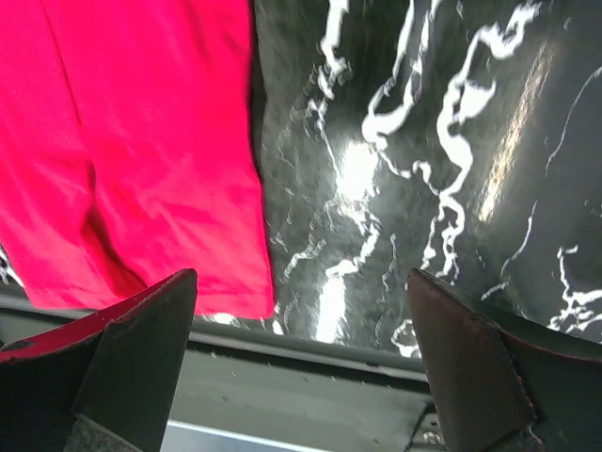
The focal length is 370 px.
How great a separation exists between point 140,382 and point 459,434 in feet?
0.292

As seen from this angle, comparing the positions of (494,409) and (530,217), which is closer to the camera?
(494,409)

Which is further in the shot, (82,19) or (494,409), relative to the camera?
(82,19)

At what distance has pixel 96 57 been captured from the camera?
0.203 metres

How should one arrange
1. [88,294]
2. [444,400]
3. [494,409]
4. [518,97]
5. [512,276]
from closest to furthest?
[494,409], [444,400], [518,97], [512,276], [88,294]

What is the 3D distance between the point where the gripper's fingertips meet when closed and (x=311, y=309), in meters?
0.143

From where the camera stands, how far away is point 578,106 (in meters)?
0.187

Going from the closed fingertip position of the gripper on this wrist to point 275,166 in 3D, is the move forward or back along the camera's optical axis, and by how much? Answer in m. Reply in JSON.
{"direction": "forward", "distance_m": 0.078}

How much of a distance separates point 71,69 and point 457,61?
0.211 m

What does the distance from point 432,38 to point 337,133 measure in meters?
0.067

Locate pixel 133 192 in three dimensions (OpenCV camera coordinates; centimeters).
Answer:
(-11.4, -2.5, 24.3)

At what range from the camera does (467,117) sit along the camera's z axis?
0.645 feet

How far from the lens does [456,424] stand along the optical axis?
10.3 centimetres

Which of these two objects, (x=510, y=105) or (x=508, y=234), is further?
(x=508, y=234)

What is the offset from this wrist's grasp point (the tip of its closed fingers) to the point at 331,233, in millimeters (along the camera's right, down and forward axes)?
(20, -17, 97)

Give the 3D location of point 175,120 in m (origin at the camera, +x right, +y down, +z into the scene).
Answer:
(-0.076, -0.065, 0.216)

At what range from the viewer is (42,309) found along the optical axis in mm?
333

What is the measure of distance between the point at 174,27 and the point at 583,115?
21.7 cm

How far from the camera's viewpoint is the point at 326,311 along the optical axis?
11.22 inches

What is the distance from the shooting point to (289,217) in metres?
0.245

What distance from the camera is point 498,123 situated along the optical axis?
0.196m

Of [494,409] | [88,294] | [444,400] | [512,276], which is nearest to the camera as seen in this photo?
[494,409]

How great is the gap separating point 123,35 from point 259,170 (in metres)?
0.102

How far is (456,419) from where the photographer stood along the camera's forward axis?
4.06 inches

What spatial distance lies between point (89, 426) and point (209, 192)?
174 mm

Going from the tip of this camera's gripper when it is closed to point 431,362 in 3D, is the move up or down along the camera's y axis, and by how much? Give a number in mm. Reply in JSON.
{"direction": "down", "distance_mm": 25}

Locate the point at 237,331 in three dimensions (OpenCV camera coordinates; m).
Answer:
(-0.057, 0.086, 0.312)
